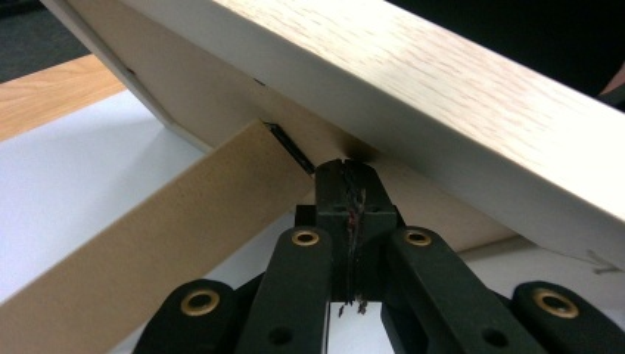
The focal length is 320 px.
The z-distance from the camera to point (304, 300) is 6 centimetres.
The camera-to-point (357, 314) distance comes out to 22 centimetres.
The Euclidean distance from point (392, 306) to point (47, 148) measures 30 centimetres.
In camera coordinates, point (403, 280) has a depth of 7 centimetres.
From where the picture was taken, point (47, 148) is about 25 centimetres away.
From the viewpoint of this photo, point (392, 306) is 8 centimetres away.
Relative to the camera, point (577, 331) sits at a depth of 5 centimetres.
